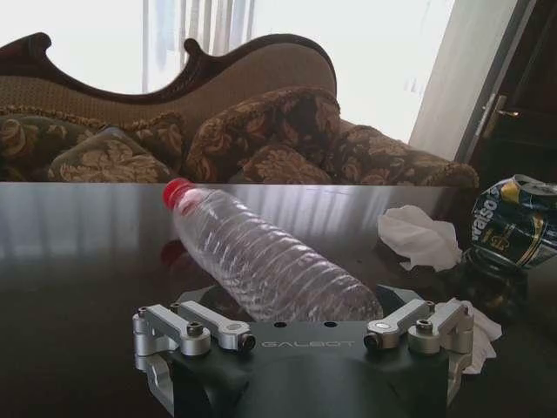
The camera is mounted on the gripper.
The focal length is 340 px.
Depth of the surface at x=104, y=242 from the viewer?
32.1 centimeters

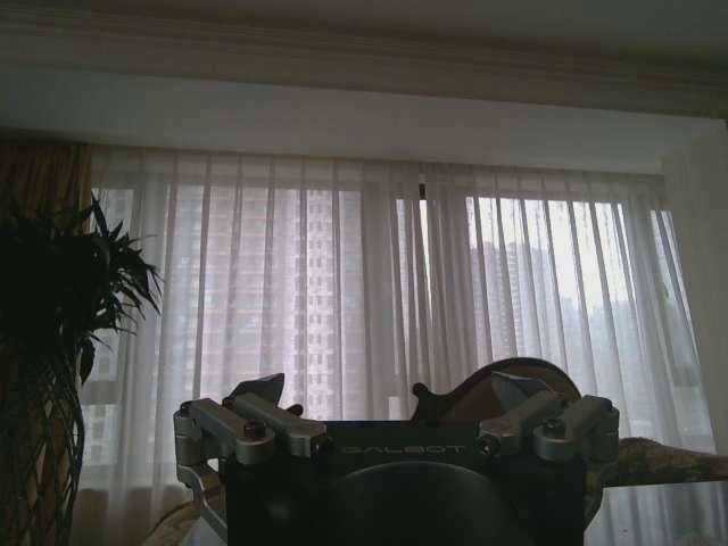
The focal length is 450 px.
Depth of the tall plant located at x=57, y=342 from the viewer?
165.2 centimeters

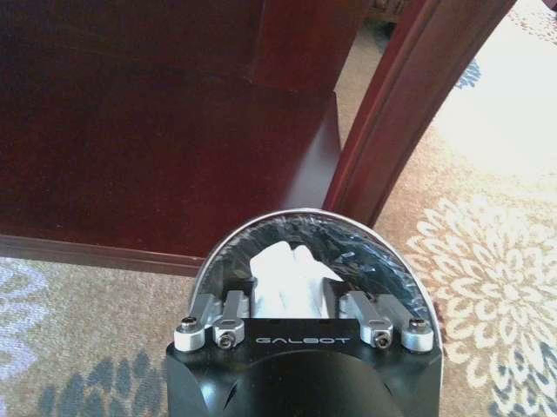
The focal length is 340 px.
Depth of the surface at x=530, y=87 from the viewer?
117.3 centimeters

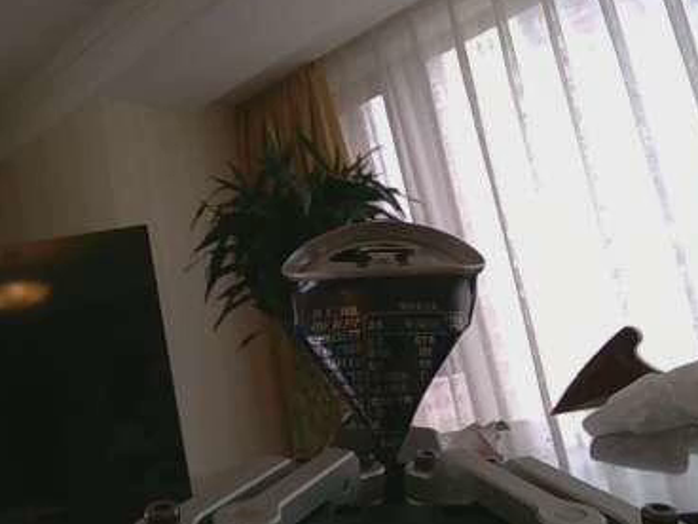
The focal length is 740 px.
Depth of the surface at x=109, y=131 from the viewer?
290.9 centimeters

